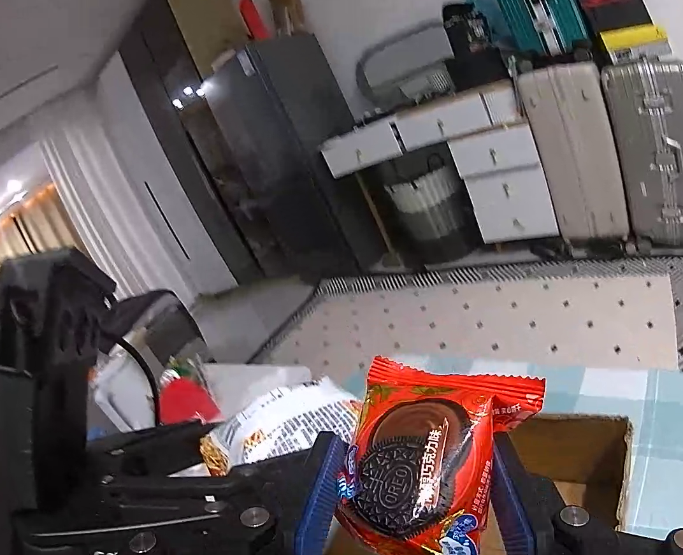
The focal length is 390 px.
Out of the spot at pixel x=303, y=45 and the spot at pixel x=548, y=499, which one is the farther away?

The spot at pixel x=303, y=45

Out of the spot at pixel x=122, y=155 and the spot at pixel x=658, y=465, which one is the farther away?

The spot at pixel x=122, y=155

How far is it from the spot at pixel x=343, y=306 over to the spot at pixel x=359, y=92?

1.30 meters

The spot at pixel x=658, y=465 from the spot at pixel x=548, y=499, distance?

0.33 meters

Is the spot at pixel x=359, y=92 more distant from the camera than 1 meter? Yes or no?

Yes

